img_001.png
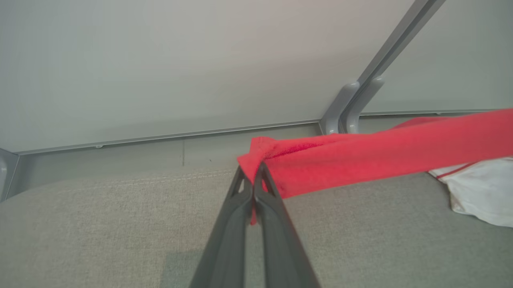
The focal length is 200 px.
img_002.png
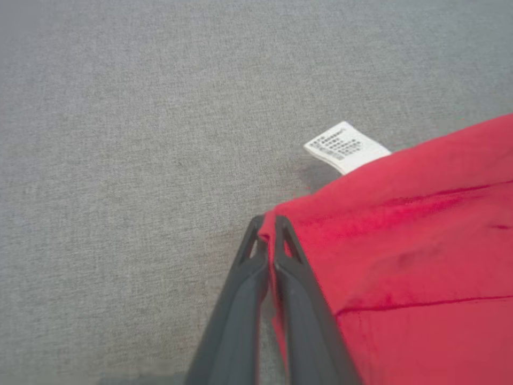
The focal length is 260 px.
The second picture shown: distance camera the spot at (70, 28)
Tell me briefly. Close to 8.4 inches.
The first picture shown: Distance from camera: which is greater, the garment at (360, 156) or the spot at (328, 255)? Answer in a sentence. It's the spot at (328, 255).
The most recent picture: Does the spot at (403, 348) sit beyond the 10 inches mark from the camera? nope
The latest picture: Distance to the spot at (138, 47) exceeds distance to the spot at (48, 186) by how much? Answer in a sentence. It's 1.4 inches farther away.
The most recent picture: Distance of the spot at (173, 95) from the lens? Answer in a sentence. The depth is 7.2 inches.
